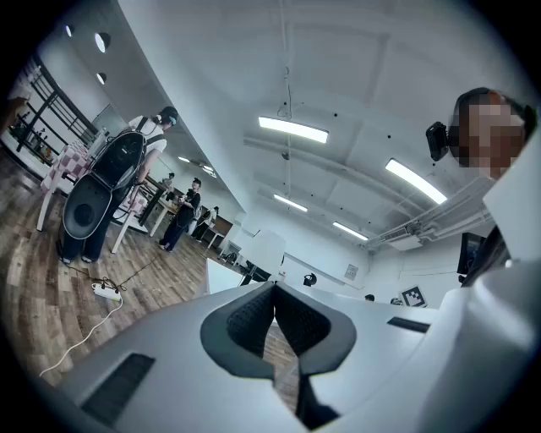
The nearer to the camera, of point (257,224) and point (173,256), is point (173,256).
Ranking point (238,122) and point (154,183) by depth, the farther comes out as point (238,122).
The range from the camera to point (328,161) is 2.63 meters.
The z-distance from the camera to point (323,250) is 4.54 meters.
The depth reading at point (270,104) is 2.26 meters.
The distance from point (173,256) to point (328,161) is 3.86 meters.
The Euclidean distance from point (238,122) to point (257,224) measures 3.62 meters.
